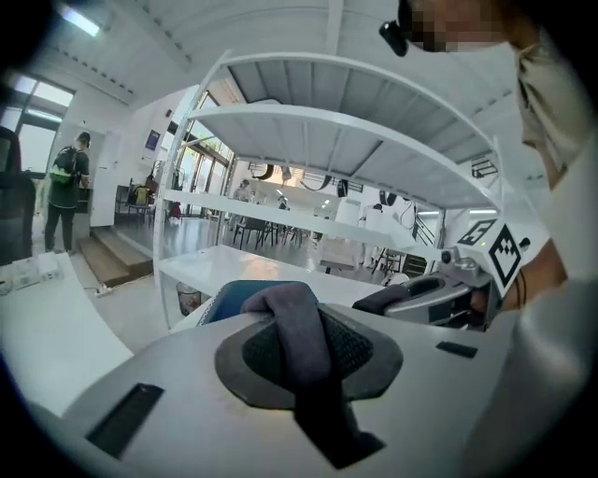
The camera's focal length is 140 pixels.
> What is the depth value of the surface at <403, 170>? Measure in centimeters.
68.9 cm.
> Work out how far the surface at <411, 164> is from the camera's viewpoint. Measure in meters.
0.591 m.
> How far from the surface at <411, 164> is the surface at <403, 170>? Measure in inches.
4.0 in.
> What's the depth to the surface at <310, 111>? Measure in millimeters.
446 mm.
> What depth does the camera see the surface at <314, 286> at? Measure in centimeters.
86.5 cm.
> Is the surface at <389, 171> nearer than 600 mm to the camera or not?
No.
